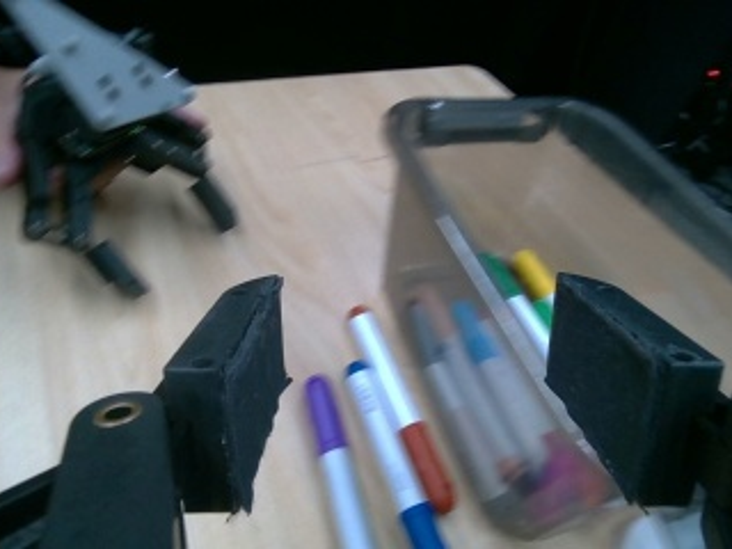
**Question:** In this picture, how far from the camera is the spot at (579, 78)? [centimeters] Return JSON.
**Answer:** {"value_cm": 148.7}

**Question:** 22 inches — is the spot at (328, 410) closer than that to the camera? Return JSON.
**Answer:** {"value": true}

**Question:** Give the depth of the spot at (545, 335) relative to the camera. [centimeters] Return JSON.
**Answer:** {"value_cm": 32.7}

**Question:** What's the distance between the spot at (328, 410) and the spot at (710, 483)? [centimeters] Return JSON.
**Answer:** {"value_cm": 22.3}

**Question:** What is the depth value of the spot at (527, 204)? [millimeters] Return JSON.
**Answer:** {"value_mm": 372}

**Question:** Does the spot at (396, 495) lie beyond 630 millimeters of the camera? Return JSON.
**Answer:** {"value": false}

